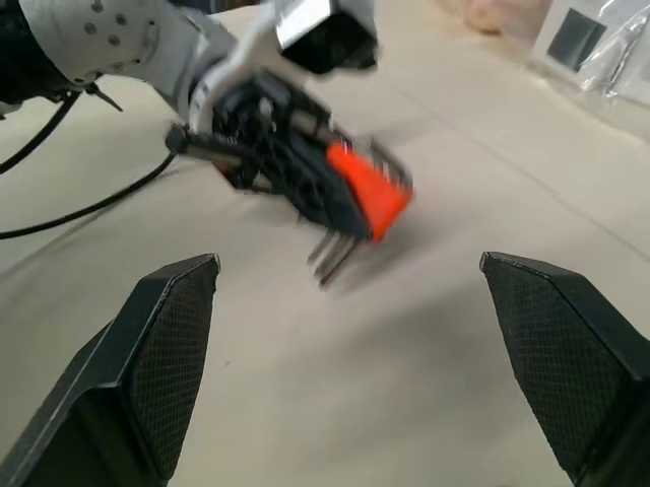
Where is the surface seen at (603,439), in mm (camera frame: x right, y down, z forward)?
(44, 31, 63)

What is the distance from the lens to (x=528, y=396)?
83 millimetres

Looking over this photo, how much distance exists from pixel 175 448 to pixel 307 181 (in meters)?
0.13

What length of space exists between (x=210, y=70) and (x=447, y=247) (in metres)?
0.17

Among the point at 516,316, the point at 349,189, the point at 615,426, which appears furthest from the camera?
the point at 349,189

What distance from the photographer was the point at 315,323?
21.5 cm

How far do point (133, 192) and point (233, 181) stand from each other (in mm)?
124

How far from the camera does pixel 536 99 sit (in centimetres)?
37.0

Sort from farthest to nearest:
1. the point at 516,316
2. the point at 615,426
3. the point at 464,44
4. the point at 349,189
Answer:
1. the point at 464,44
2. the point at 349,189
3. the point at 516,316
4. the point at 615,426

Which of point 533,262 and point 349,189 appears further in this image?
point 349,189

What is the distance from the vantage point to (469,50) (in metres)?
0.46

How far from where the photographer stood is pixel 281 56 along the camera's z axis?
0.678ft

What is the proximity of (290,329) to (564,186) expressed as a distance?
0.720 ft

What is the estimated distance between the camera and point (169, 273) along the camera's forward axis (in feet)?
0.26

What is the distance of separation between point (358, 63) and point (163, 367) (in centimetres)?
19.8

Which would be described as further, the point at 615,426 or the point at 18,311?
the point at 18,311

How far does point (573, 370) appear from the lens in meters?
0.07

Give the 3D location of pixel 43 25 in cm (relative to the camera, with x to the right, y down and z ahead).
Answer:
(-14.1, -11.0, 20.1)

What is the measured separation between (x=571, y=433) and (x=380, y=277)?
0.16 meters

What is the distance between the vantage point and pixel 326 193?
0.18 metres

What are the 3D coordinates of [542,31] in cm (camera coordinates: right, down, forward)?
(21.7, -20.7, 39.1)

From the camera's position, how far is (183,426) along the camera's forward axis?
2.98 inches
